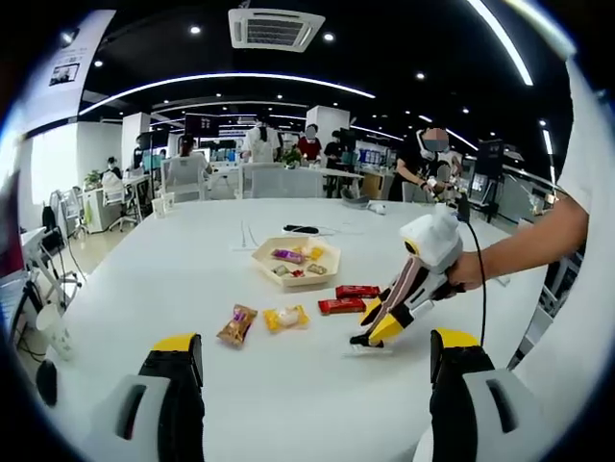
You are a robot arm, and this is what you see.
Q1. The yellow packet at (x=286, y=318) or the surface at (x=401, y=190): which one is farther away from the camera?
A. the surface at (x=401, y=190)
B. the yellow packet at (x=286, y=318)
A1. A

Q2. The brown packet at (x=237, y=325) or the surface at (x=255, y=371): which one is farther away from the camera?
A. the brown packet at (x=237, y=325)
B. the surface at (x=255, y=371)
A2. A

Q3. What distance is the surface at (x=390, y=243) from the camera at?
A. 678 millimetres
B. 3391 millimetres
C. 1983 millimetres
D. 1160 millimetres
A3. A

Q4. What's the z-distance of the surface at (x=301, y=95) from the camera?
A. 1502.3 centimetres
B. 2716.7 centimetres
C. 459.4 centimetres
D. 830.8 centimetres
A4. C

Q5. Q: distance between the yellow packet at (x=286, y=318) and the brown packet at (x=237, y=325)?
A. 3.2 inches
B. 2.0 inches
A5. A

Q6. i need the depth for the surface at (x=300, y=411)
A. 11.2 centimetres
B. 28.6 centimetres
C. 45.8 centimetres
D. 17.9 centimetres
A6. D

